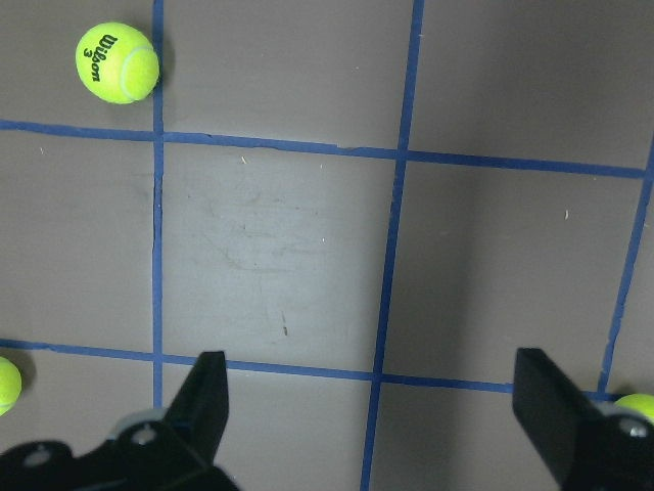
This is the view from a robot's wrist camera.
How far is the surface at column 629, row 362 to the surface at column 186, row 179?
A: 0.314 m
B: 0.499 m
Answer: B
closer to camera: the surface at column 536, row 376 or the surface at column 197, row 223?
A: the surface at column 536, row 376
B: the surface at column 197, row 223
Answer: A
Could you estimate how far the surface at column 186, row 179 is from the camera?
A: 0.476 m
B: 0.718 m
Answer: A
